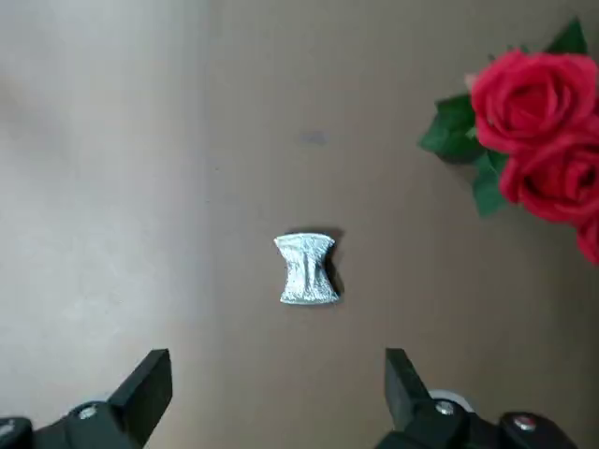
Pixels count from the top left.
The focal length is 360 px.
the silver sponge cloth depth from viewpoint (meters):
0.576
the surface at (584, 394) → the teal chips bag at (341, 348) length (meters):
Not in frame.
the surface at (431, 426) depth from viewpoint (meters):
0.088
